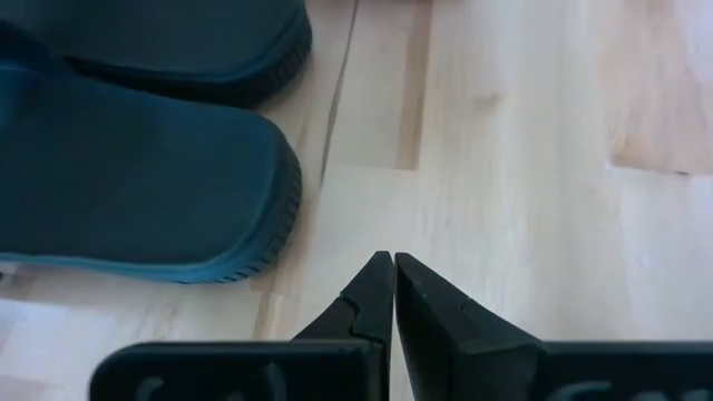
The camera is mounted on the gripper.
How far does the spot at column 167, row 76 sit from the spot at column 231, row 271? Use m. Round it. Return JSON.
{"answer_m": 0.10}
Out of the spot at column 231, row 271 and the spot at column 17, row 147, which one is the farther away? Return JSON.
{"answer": "spot at column 17, row 147"}
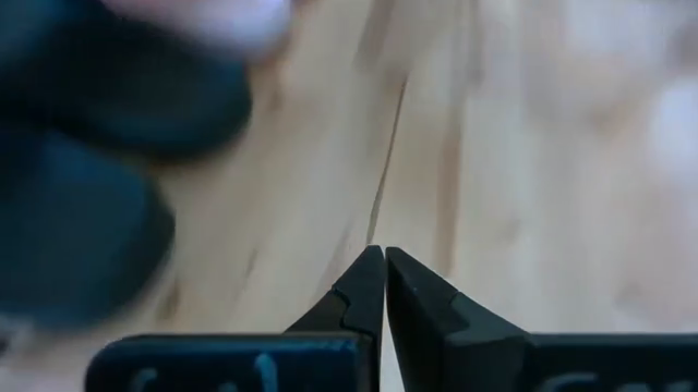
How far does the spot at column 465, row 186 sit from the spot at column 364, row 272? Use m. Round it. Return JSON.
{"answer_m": 0.14}
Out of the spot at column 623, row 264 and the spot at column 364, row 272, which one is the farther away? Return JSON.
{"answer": "spot at column 623, row 264"}
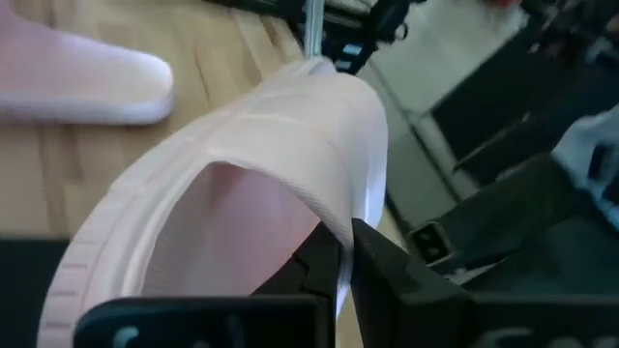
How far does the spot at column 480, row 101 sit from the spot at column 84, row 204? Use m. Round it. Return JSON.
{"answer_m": 2.34}
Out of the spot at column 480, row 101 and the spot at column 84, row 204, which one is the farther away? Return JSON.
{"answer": "spot at column 480, row 101"}
